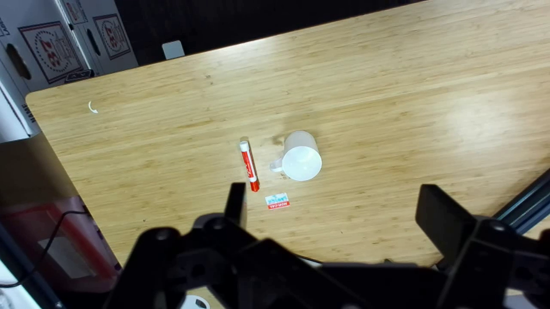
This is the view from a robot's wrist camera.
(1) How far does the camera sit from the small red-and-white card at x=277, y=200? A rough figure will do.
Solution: 73 cm
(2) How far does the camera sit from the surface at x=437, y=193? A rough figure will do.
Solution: 14 cm
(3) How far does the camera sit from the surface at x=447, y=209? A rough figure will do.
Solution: 13 cm
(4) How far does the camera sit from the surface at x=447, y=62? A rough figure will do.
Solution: 56 cm
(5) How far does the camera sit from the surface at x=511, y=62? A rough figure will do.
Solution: 56 cm
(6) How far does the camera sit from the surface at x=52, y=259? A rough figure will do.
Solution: 103 cm
